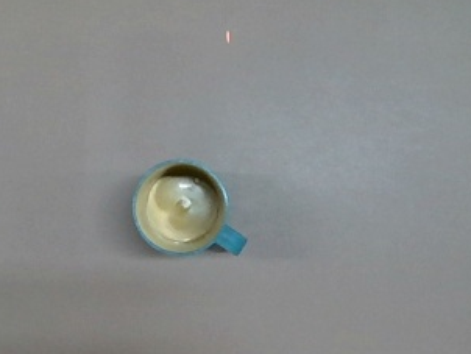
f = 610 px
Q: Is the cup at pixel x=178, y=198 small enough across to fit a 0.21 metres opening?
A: Yes
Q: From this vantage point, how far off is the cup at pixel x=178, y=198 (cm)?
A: 59.5 centimetres
